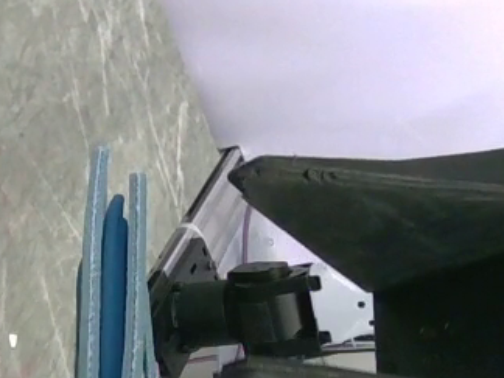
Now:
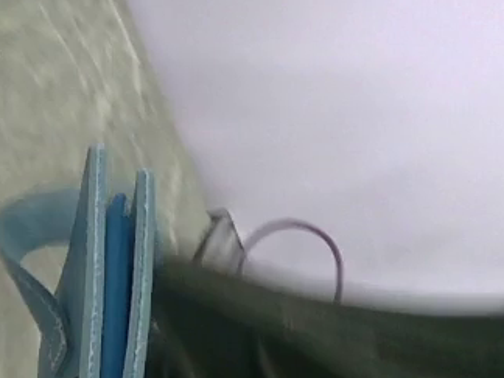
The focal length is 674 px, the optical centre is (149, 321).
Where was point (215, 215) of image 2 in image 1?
[224, 149]
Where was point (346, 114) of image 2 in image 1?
[362, 39]
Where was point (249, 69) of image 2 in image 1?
out of view
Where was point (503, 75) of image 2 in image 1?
out of view
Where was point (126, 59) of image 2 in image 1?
out of view
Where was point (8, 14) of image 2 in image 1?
out of view
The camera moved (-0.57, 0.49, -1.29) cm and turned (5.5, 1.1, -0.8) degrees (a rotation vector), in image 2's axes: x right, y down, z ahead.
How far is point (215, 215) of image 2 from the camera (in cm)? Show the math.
Match in image 1: (224, 149)
Lens distortion: small
Corrected for the turn = (224, 149) rotated by (-5.5, -1.1, 0.8) degrees = (211, 218)
Parallax in x = 211 − 215 = -4 px, too small to triangulate
Depth ≈ 86.5 cm
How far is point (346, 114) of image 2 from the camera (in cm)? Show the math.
Match in image 1: (362, 39)
Lens distortion: small
Corrected for the turn = (362, 39) rotated by (-5.5, -1.1, 0.8) degrees = (344, 116)
Parallax in x = 344 − 346 = -2 px, too small to triangulate
Depth ≈ 75.0 cm
